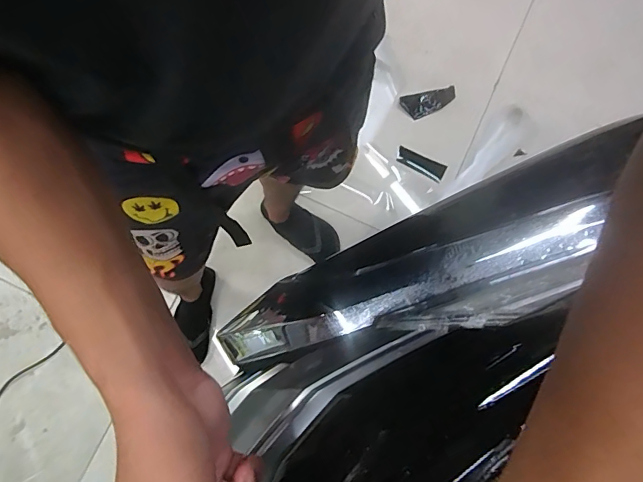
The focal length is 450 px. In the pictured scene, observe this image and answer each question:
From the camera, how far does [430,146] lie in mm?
1434

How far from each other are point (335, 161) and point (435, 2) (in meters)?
1.097

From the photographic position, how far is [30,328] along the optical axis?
1.359 metres

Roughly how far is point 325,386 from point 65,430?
1.253 metres

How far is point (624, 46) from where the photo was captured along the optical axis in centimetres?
148.9

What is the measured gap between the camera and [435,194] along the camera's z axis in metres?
1.414

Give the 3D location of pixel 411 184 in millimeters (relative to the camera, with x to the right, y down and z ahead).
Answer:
(283, -177, 1420)

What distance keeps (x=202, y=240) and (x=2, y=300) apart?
3.398ft

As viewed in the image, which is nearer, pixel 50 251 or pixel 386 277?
pixel 50 251

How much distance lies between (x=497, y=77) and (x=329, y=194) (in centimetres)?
68.6

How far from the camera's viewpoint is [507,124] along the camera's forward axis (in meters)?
1.422

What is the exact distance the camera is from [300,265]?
1354mm

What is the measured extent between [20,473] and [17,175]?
133.6 cm

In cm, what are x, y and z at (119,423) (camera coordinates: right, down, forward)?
(-11.1, 10.0, 25.0)

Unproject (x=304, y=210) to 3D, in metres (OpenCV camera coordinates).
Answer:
(-0.050, -0.089, 1.344)

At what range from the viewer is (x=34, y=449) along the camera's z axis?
1241 mm

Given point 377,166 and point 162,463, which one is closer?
point 162,463

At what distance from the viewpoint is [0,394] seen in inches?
50.67

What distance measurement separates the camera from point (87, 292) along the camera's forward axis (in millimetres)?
267

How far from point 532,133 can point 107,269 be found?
4.697 ft

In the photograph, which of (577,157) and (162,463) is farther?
(577,157)

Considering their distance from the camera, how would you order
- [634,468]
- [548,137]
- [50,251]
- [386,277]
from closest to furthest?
1. [634,468]
2. [50,251]
3. [386,277]
4. [548,137]

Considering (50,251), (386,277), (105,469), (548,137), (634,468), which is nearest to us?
(634,468)
